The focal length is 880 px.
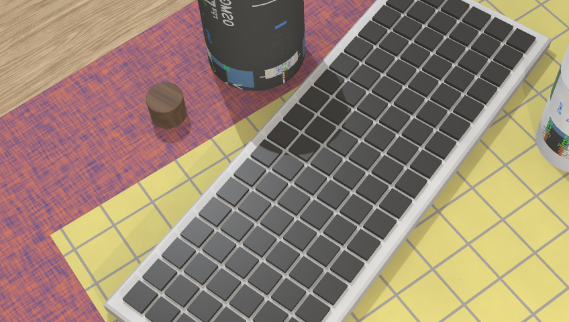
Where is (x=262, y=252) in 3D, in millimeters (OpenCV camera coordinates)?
(-14, 60, 574)

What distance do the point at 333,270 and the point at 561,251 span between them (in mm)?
154

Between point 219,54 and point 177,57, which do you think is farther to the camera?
point 177,57

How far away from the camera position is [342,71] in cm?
64.9

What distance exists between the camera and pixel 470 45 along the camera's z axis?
661 mm

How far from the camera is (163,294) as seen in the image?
22.24 inches

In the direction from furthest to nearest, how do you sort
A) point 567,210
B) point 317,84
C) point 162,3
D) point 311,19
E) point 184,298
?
point 162,3
point 311,19
point 317,84
point 567,210
point 184,298

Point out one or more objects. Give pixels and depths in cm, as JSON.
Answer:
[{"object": "keyboard", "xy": [338, 170], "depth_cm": 60.4}, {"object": "cylinder", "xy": [166, 105], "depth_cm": 63.4}]

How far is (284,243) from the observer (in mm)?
577

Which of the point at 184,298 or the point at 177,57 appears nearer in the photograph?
the point at 184,298

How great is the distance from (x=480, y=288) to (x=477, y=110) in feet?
0.429

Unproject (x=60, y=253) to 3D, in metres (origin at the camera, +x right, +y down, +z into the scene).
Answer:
(-0.153, 0.063, 0.599)

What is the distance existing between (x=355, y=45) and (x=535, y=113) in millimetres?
141

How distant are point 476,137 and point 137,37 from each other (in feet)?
0.904

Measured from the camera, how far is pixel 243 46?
24.12 inches

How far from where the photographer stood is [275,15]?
591 mm

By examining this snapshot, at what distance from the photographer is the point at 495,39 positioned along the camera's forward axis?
66.3 centimetres

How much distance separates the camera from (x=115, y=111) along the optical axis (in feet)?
2.163
